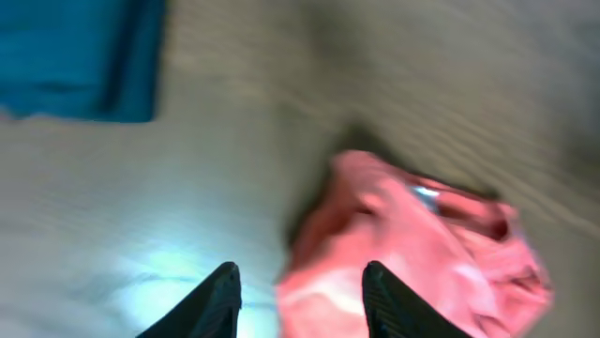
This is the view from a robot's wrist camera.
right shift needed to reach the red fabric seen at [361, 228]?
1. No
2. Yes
2. Yes
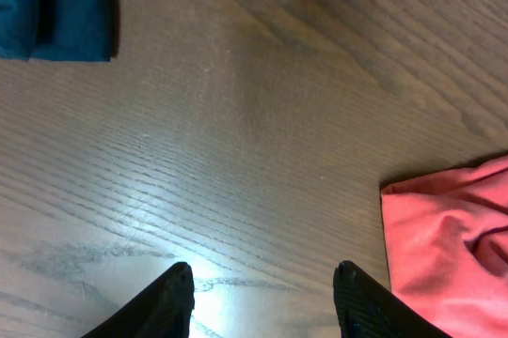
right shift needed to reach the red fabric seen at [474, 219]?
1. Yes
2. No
1. Yes
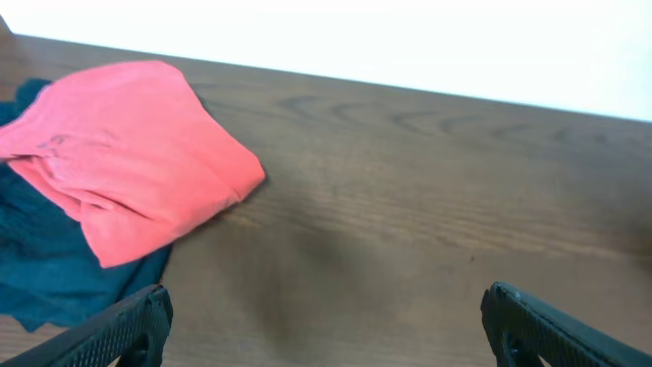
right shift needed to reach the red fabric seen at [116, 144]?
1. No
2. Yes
1. No
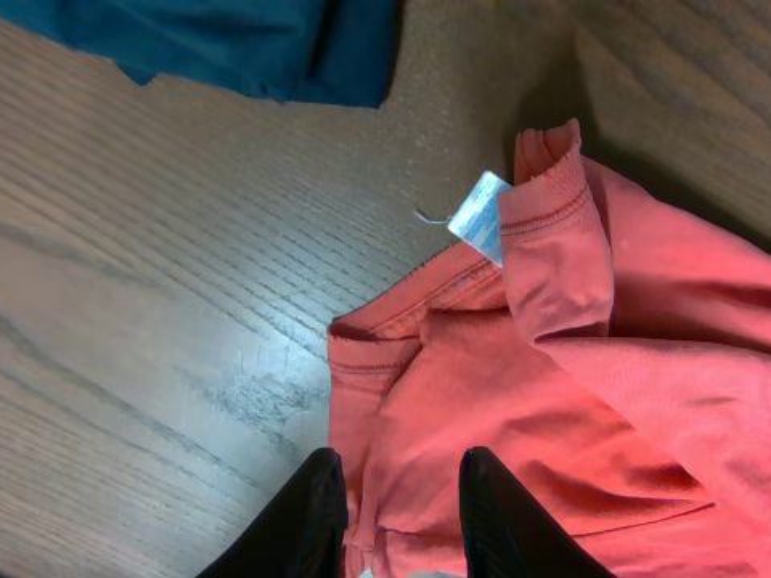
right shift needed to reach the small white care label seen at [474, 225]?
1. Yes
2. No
1. Yes
